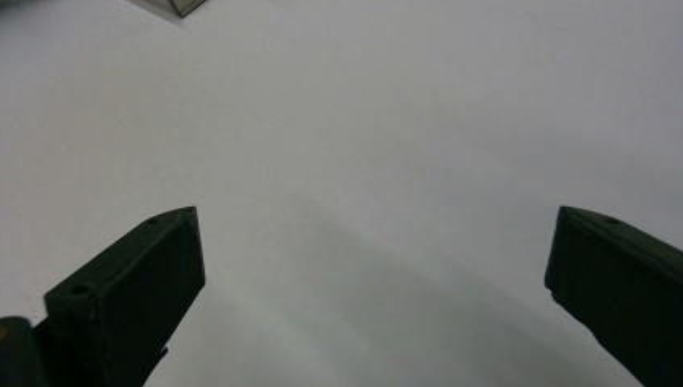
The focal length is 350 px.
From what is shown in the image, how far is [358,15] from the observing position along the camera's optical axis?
0.230 meters

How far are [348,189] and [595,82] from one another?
13.3 cm

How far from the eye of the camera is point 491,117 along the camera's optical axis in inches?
6.64

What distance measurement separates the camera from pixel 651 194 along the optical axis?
5.40 inches

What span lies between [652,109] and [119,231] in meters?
0.249

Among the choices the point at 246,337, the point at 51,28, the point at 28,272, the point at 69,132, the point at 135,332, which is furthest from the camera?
the point at 51,28

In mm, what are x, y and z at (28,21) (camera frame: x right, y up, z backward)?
(-258, 141, -290)

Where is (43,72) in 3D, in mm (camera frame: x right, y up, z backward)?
(-209, 85, -246)

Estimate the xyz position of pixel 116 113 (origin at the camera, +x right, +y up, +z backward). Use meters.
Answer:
(-0.135, 0.048, -0.210)

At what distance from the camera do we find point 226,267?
0.476 feet

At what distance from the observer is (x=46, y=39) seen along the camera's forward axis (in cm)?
27.0

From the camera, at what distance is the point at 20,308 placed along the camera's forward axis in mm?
147

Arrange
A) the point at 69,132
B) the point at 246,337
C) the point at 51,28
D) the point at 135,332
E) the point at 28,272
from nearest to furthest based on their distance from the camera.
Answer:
the point at 135,332, the point at 246,337, the point at 28,272, the point at 69,132, the point at 51,28

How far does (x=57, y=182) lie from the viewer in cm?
18.5

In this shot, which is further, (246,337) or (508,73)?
(508,73)

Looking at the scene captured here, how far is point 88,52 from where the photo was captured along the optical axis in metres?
0.251

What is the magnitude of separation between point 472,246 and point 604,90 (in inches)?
4.27

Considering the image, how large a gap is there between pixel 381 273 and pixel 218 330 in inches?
2.54

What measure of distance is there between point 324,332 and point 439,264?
1.95 inches

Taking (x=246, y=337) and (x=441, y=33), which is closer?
(x=246, y=337)

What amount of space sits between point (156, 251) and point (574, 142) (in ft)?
0.547

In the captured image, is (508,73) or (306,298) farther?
(508,73)

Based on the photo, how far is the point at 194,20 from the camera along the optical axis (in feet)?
0.837
